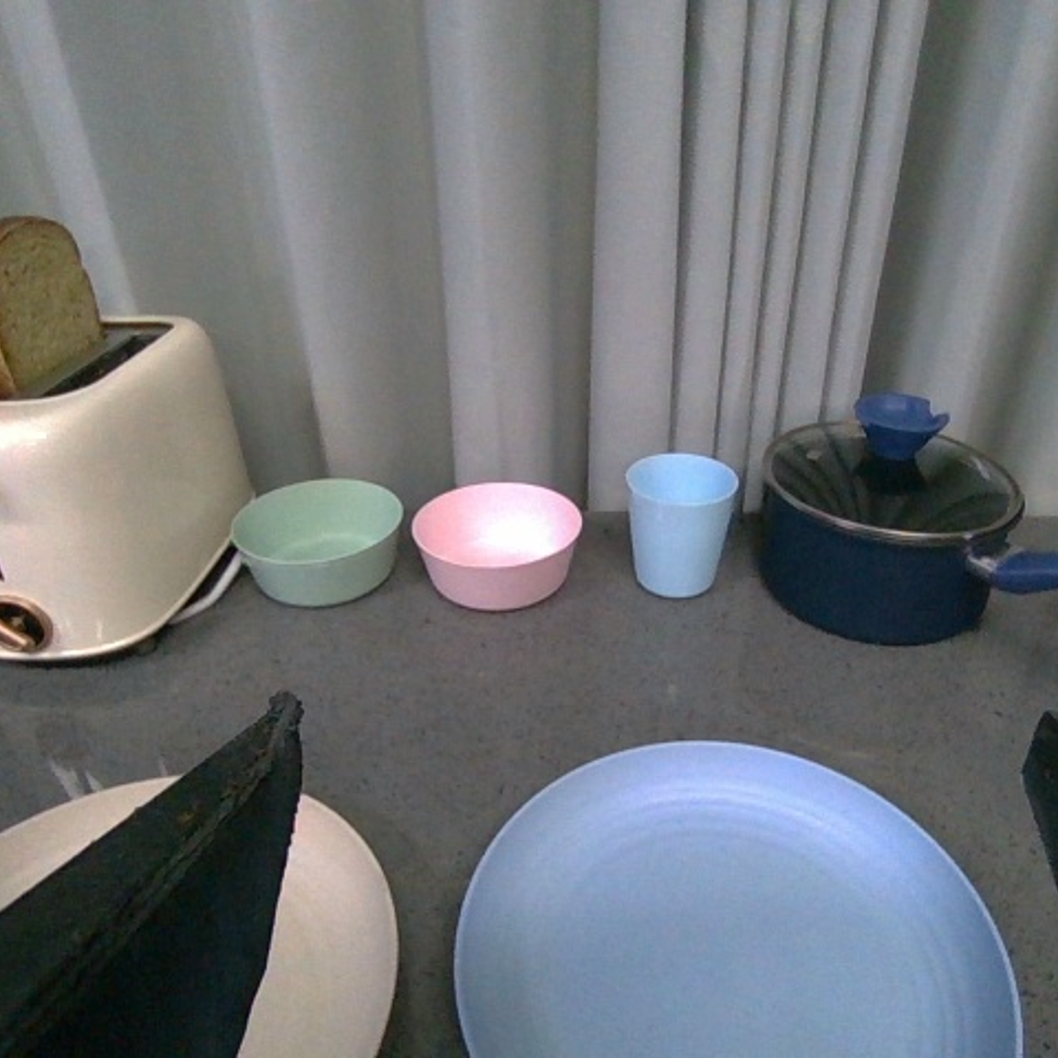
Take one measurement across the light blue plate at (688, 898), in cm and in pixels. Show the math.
True size ≈ 22.1 cm
Opposite edges: (466, 900), (979, 900)
Apparent size = 979 - 466 = 513 px
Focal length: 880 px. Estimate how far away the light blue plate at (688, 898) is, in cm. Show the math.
Depth = focal length · true size / apparent size = 880 · 22.1 / 513 = 37.9 cm
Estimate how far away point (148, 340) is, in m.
0.590
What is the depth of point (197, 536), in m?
0.592
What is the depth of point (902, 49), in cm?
53.5
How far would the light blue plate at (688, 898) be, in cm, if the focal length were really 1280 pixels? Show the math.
Depth = focal length · true size / apparent size = 1280 · 22.1 / 513 = 55.1 cm
